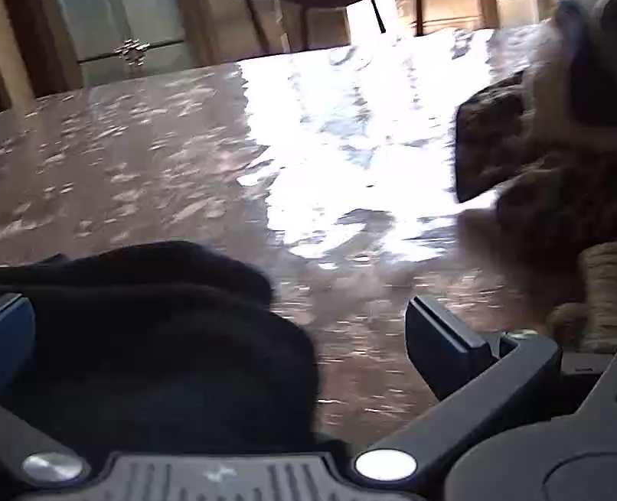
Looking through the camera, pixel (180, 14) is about 267.2 centimetres away.
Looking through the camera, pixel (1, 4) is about 268.3 centimetres away.
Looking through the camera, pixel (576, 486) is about 5.6 centimetres away.
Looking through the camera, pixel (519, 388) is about 8.0 centimetres away.
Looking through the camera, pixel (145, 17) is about 277.6 centimetres away.
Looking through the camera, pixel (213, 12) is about 262.6 centimetres away.
